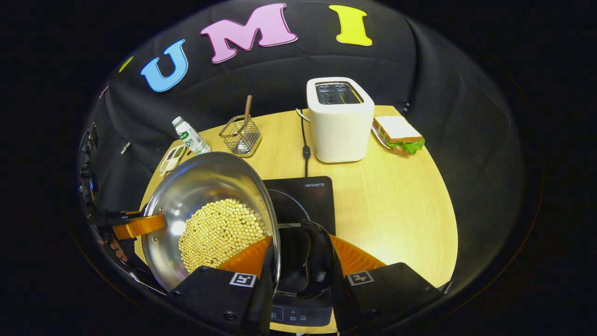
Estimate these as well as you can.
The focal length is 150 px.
From where this photo was taken, how far away is the spot at pixel (382, 223) (mm)? Return JSON.
Answer:
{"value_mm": 240}
Which one is less deep in the scene, the spot at pixel (315, 196) or the spot at pixel (260, 278)? Return JSON.
Answer:
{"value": "spot at pixel (260, 278)"}
Which one is less deep in the scene, the spot at pixel (315, 165) or the spot at pixel (191, 96)? Return JSON.
Answer:
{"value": "spot at pixel (315, 165)"}
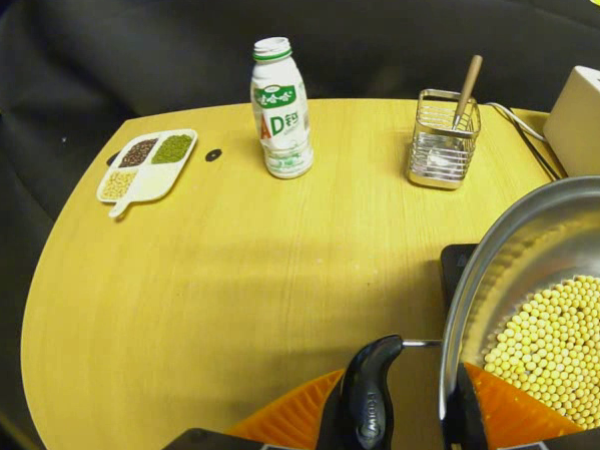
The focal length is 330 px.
From where this photo was taken, how far away is the spot at pixel (129, 152) (mm)? Return JSON.
Answer:
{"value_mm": 524}
Which one is less deep in the scene, the spot at pixel (347, 411) or the spot at pixel (305, 321)? Return JSON.
Answer:
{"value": "spot at pixel (347, 411)"}
Which one is less deep in the scene, the spot at pixel (437, 135) or the spot at pixel (201, 167)? Return JSON.
Answer:
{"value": "spot at pixel (437, 135)"}
